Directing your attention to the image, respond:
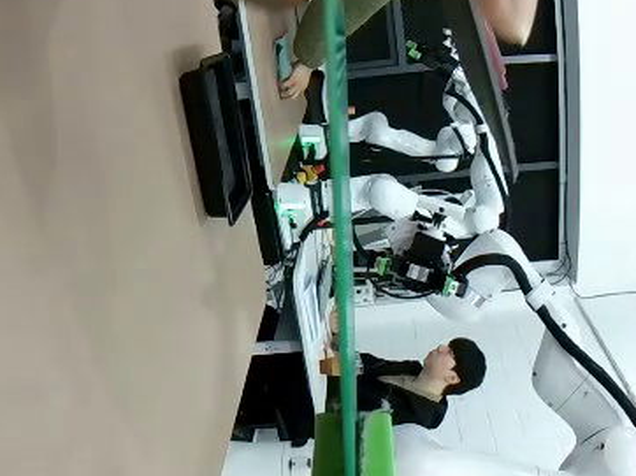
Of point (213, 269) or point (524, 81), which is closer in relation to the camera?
point (213, 269)

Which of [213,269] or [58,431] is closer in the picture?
[58,431]

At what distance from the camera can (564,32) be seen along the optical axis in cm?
432.1

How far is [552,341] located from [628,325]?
3.912 meters

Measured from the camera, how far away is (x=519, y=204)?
499.9cm

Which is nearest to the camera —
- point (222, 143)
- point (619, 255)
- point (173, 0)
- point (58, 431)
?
point (58, 431)

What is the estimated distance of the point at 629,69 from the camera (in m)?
4.222

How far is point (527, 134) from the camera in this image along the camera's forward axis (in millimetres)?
4742

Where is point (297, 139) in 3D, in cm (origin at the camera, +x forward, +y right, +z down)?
(245.7, -8.0, -38.3)

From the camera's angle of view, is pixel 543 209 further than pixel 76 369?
Yes

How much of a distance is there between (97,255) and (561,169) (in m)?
4.904

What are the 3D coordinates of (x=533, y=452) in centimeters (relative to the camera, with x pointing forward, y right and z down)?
(352.2, 128.7, 128.2)

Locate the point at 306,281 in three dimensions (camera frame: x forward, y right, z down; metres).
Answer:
(2.221, -0.041, 0.153)

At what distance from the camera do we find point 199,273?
2.191 feet

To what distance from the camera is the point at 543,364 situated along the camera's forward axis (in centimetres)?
99.4

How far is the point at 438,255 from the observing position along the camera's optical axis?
960mm

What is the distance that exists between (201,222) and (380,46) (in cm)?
412.6

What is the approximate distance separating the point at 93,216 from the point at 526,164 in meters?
4.796

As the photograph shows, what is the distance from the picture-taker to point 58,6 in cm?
39.2

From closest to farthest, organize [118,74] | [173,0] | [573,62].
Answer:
[118,74] < [173,0] < [573,62]

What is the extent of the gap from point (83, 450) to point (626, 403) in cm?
84.9

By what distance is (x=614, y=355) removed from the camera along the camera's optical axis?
13.375 ft

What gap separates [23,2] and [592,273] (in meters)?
5.176
